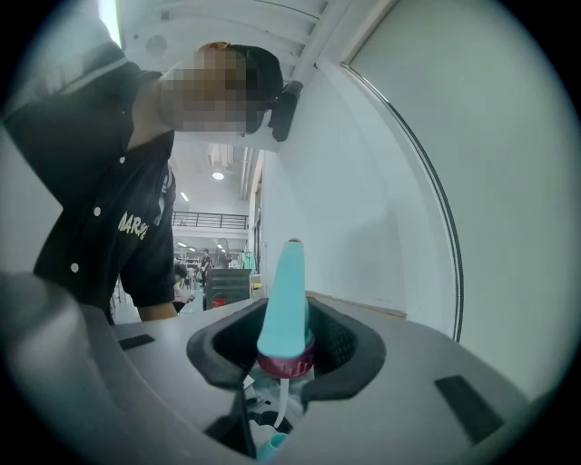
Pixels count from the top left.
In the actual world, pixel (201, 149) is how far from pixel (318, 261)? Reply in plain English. Taking depth into account, pixel (201, 149) and pixel (318, 261) are 524.3 cm apart.
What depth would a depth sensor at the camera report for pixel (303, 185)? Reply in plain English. Measured from the camera, pixel (303, 185) is 98.1 cm away.
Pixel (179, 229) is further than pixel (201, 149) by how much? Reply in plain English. Pixel (179, 229) sits deeper in the scene than pixel (201, 149), by 124.2 cm.
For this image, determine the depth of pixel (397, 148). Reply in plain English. Seen from the camera, pixel (397, 148) lies at a depth of 30.5 cm.
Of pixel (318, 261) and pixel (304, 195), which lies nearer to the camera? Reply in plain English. Between pixel (318, 261) and pixel (304, 195), the one that comes first in depth is pixel (318, 261).
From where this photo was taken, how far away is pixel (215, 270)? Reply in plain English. The distance between the camera and pixel (215, 270) comes out to 140.7 cm.
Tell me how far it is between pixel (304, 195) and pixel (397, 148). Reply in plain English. Going straight from pixel (304, 195) to pixel (397, 148) covers 67.9 cm.
